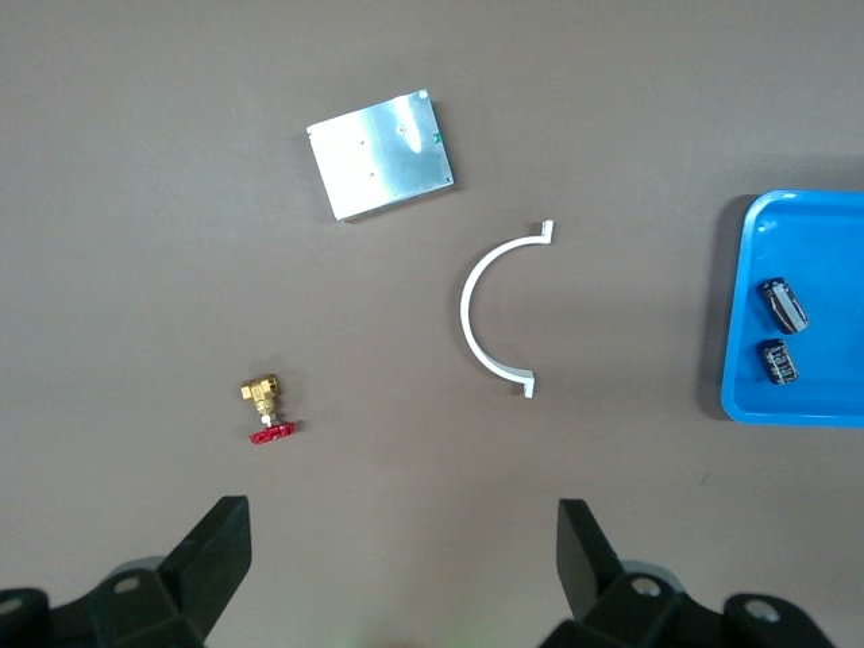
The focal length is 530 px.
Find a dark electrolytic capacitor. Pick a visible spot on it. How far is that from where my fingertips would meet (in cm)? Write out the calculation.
Where the fingertips would meet: pixel (403, 527), depth ≈ 16.4 cm
Dark electrolytic capacitor: pixel (775, 290), depth ≈ 57.0 cm
Ahead = object depth - fingertip depth = 57.0 - 16.4 = 40.6 cm
Right of the fingertips ≈ 38.3 cm
Down from the fingertips ≈ -10.5 cm
Straight-line distance = √(ahead² + right² + down²) = √(40.6² + 38.3² + (-10.5)²) = 56.8 cm
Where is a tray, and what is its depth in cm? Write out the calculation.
Pixel: (802, 236)
Edges: (792, 189), (792, 424)
Apparent size = 424 - 189 = 235 px
True size ≈ 26.5 cm
Distance from the camera = focal length × true size / apparent size = 530 × 26.5 / 235 = 59.8 cm
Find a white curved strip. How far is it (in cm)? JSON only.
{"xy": [523, 377], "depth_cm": 59.5}
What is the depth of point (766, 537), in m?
0.657
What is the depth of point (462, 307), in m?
0.582
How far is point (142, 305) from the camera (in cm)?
60.3
